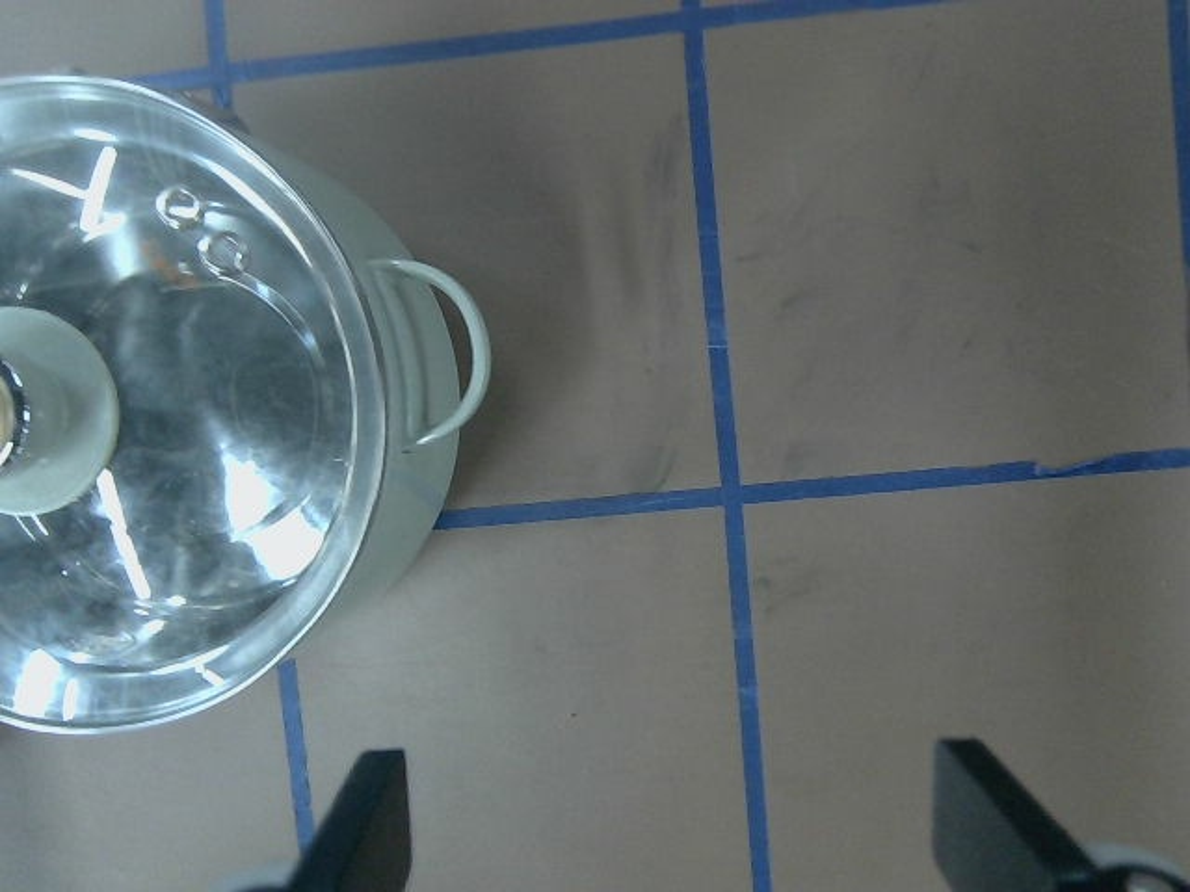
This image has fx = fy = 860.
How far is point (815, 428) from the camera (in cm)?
43.4
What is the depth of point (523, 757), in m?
0.456
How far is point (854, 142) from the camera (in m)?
0.421
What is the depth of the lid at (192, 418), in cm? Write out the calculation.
Physical size ≈ 22.5 cm
Endpoints: (192, 108), (192, 710)
Size in the image = 710 - 108 = 602 px
Depth = focal length * physical size / size in the image = 860 * 22.5 / 602 = 32.1 cm
